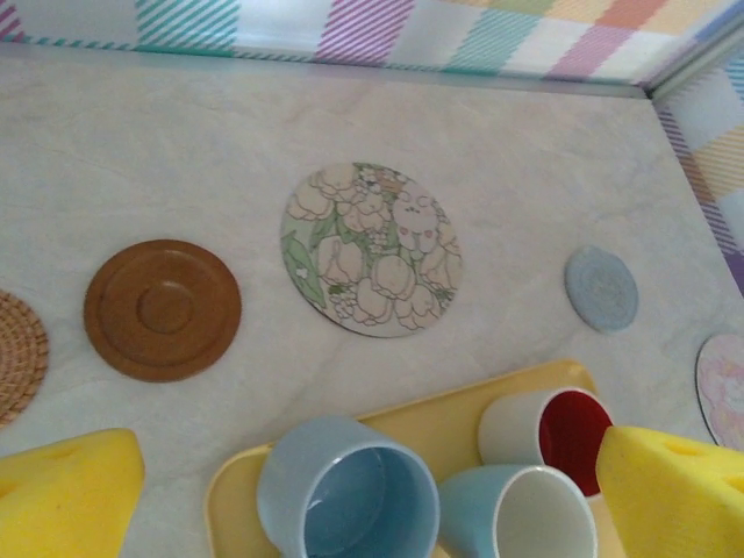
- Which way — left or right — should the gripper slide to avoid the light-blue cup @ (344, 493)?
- right
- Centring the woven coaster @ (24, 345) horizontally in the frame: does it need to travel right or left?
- right
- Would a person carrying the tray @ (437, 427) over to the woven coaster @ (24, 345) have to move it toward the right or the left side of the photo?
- left
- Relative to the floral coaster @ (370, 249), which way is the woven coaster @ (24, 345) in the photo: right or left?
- left
